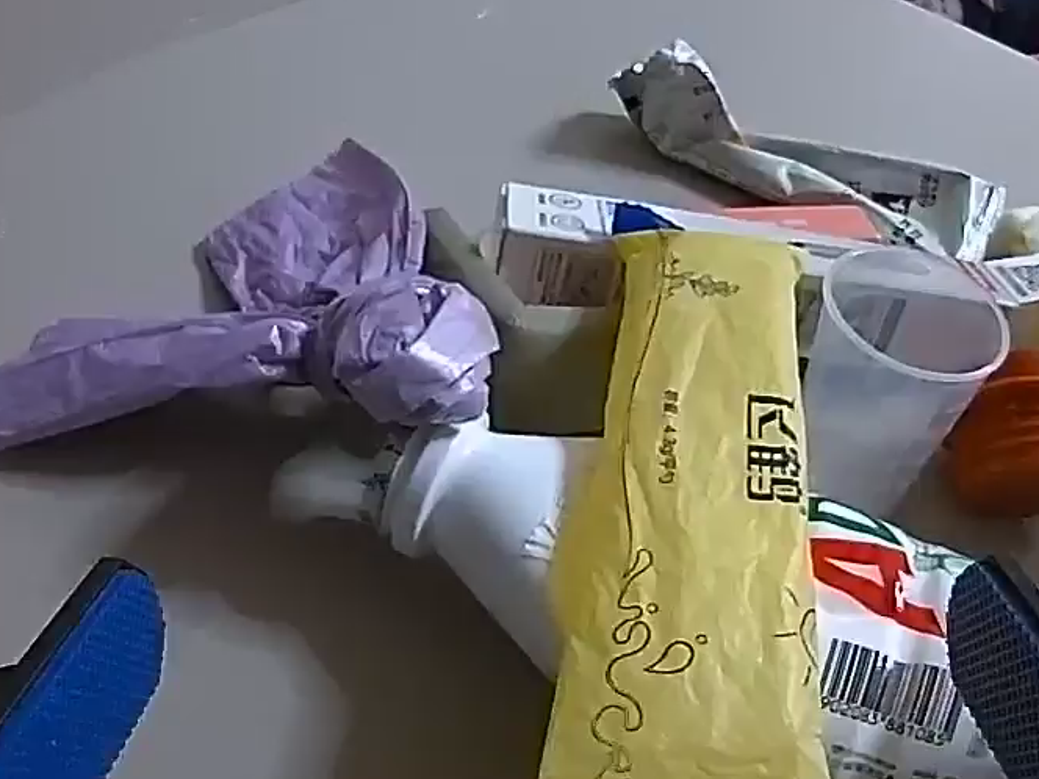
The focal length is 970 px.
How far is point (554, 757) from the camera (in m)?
0.13
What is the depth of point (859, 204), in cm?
30.1
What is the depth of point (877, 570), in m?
0.17
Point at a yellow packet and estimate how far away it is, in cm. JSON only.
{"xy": [681, 768], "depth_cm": 13.3}
